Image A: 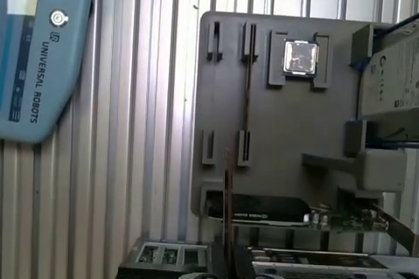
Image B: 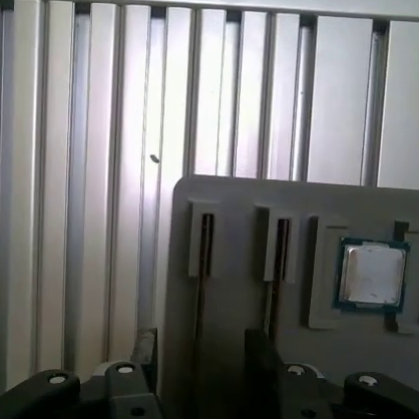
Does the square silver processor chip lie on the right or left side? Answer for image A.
right
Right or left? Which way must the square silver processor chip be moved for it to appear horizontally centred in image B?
left
